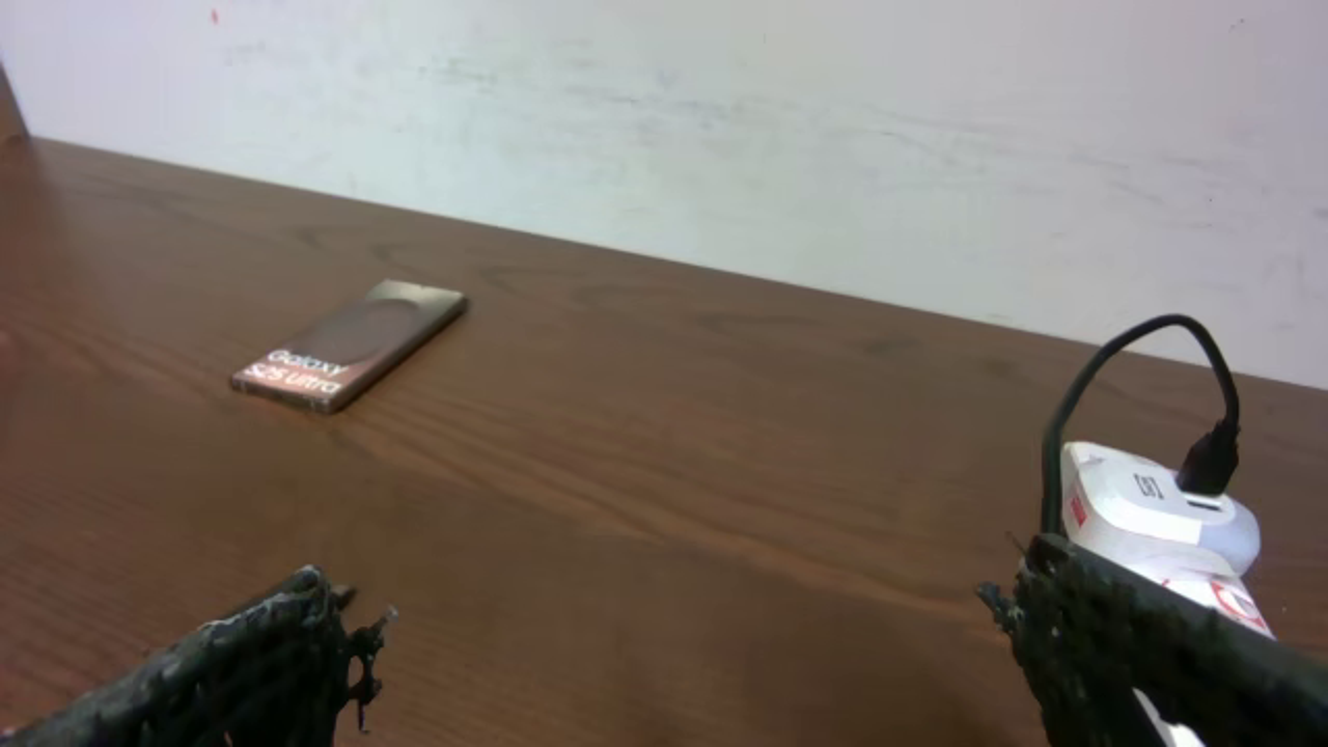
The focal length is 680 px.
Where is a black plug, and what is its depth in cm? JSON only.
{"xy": [1210, 459], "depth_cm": 29.2}
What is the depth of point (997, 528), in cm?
35.8
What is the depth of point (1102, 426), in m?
0.450
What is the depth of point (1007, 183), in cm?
51.7
